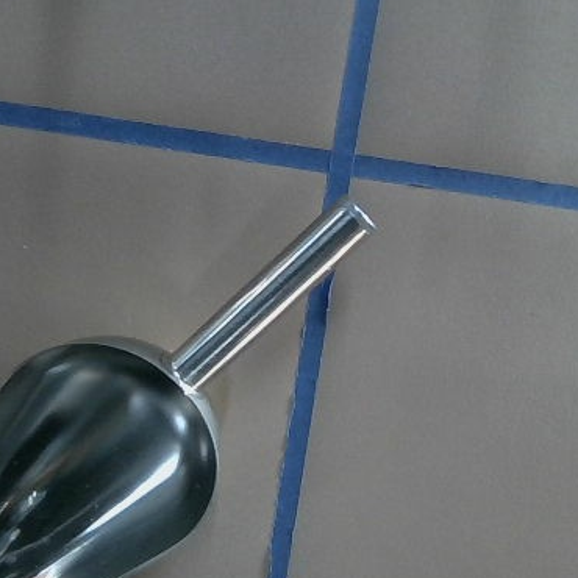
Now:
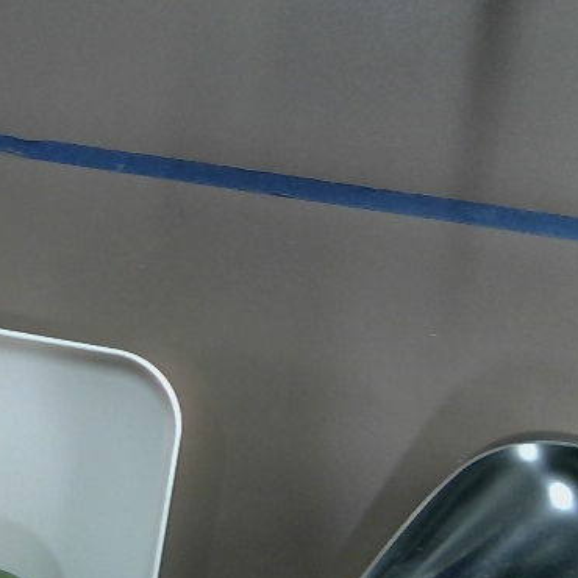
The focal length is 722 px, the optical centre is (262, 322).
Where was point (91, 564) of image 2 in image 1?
out of view
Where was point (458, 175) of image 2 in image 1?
[41, 81]
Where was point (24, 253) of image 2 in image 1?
out of view
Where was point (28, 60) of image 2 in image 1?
out of view
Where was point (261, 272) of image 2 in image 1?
out of view
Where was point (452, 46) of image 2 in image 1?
out of view
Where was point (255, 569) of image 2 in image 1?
out of view
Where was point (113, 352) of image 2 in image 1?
out of view
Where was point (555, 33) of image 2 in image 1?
out of view
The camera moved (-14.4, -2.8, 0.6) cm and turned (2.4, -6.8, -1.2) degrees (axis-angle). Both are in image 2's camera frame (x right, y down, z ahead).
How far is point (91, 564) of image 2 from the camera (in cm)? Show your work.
In image 1: out of view, so can't triangulate
Depth ≈ 35.1 cm
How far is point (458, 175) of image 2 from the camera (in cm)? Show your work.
In image 1: (41, 81)
Lens distortion: small
Corrected for the turn = (41, 81) rotated by (-2.4, 6.8, 1.2) degrees = (139, 117)
Parallax in x = 139 − 458 = -319 px
Pixels from centre = 139 − 262 = -123 px
Depth = (focal length × move right − pixels from centre × move ahead) / parallax = (722 × (-14.4) − (-123) × 0.6) / (-319) = (-10396.8 − (-73.8)) / (-319) = -10323 / (-319) = 32.4 cm
